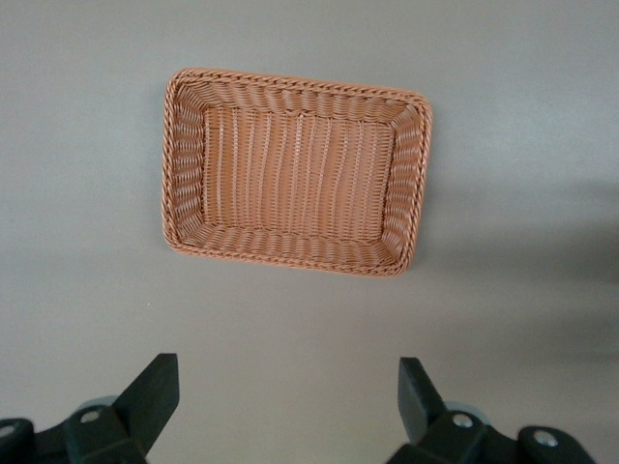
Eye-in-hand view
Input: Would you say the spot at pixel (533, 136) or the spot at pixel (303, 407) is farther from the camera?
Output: the spot at pixel (303, 407)
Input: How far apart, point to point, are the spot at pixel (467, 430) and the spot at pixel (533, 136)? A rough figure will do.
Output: about 546 mm
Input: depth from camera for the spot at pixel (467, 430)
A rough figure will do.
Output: about 100 mm
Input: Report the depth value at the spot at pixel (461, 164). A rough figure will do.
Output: about 542 mm
